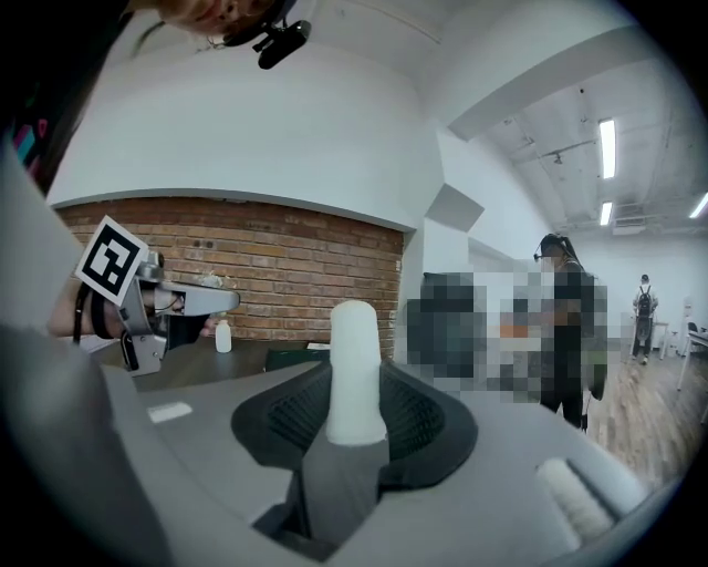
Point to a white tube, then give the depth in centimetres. (356, 354), 10 centimeters
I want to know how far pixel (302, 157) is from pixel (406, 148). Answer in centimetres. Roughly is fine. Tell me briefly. approx 67 centimeters
